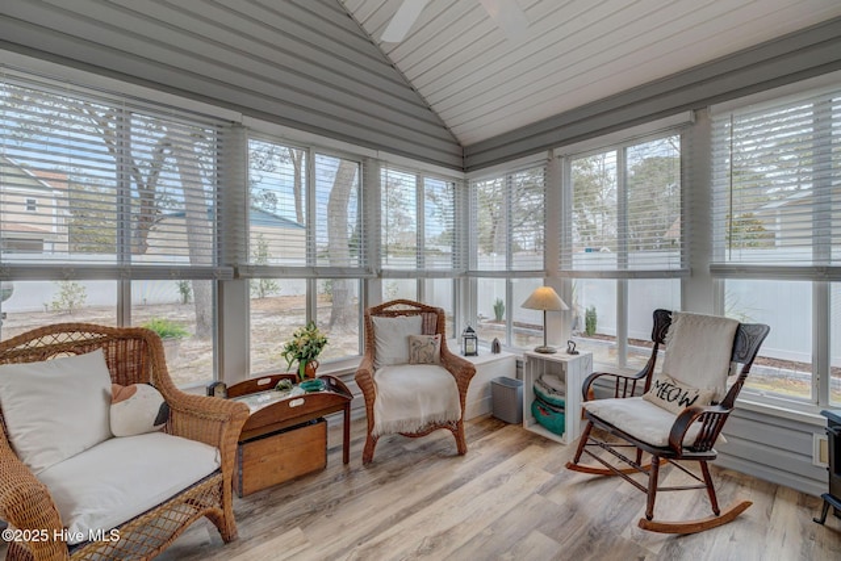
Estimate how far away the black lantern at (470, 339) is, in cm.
379.1
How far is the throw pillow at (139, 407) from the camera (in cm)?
187.5
